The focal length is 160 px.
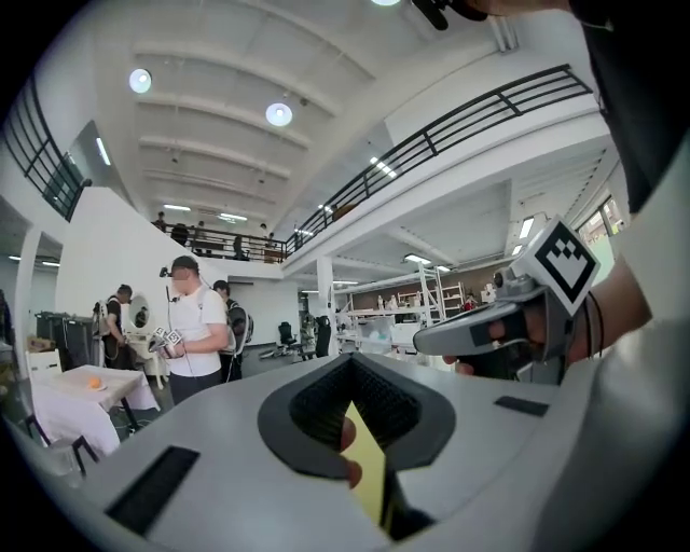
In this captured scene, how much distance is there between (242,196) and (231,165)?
1705mm

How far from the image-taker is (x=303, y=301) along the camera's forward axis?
6777mm

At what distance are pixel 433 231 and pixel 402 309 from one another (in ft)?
6.83

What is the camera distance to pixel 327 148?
373.8 centimetres

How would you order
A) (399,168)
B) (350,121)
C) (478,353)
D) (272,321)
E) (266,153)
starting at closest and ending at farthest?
(478,353) → (399,168) → (350,121) → (266,153) → (272,321)

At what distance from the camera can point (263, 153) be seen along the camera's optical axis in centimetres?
440.6

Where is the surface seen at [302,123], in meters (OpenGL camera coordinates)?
(-1.320, 4.356, -3.662)

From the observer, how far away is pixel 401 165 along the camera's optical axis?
2233 millimetres

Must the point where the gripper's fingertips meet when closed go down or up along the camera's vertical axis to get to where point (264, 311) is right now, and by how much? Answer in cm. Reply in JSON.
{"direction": "down", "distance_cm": 135.8}

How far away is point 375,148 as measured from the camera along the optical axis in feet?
14.17

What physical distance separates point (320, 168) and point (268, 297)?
469.4 centimetres

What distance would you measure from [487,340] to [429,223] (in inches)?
127.51

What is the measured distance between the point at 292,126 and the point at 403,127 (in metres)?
3.44

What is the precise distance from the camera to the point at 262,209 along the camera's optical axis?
708.1 centimetres

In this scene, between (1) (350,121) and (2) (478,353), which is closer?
(2) (478,353)

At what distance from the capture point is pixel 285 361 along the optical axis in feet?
12.14

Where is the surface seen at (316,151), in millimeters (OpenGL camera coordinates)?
(-930, 3608, -4142)

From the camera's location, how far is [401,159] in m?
2.29

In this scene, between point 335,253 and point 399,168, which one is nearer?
point 399,168

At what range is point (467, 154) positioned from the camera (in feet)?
4.23

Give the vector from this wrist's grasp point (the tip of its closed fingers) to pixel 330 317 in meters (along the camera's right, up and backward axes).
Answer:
(-0.353, -0.840, -3.057)

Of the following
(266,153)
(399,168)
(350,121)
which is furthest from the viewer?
(266,153)

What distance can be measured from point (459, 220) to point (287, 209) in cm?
544.6

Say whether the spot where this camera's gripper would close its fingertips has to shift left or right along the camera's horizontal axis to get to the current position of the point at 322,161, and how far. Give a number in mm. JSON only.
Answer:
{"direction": "left", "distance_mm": 679}

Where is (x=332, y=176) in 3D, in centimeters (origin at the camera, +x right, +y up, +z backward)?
(-54.2, 345.4, -531.5)

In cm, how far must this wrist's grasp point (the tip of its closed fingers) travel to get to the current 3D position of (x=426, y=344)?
7.7
